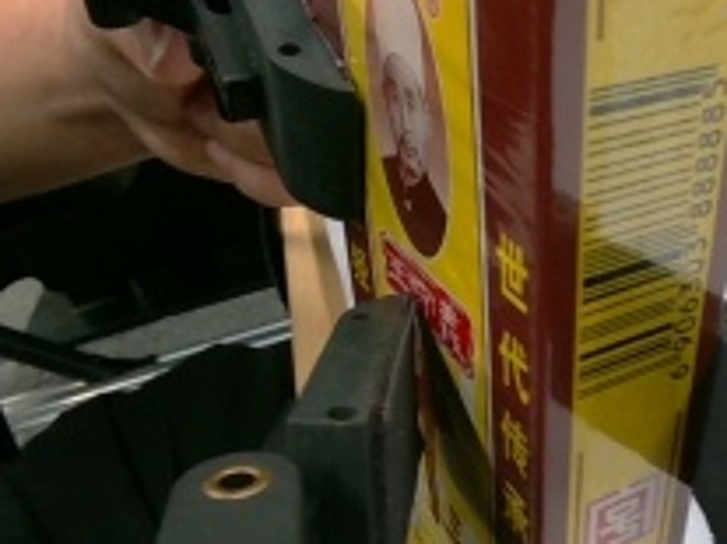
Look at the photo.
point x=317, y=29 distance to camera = 11 cm
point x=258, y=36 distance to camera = 11 cm
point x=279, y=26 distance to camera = 11 cm
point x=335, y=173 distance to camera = 11 cm
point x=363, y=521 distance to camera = 7 cm
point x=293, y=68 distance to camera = 10 cm
